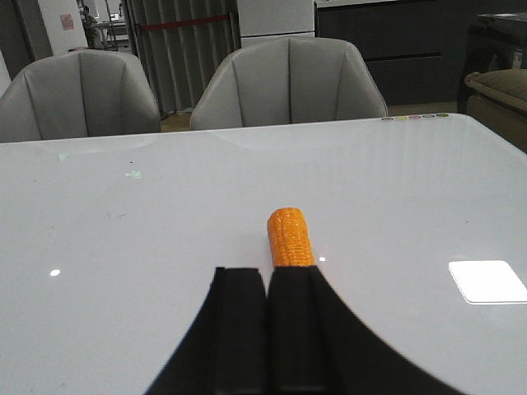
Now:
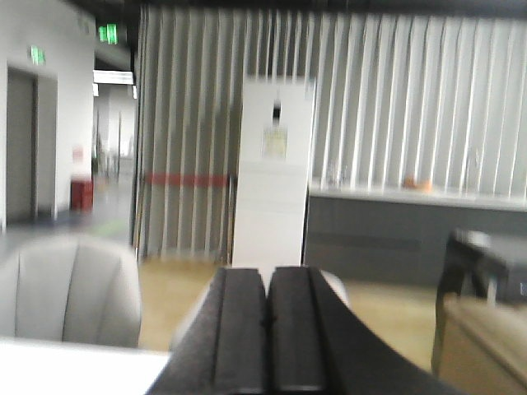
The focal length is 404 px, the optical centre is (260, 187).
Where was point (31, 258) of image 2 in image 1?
[36, 73]
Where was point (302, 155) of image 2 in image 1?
out of view
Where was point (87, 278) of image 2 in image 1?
[97, 85]
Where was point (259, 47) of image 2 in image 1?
out of view
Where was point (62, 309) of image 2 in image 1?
[81, 119]
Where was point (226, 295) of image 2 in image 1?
on the gripper
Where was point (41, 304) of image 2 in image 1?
[60, 116]
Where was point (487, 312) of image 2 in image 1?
[508, 73]
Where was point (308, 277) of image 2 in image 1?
on the gripper
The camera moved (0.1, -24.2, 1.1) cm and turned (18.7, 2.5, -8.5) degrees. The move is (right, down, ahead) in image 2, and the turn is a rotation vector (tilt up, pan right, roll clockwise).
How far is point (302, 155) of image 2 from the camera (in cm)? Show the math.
Same point in image 1: out of view, so can't triangulate
Depth by eye ≈ 301.1 cm
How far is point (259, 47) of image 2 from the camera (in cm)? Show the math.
Same point in image 1: out of view, so can't triangulate
Depth by eye ≈ 358.9 cm
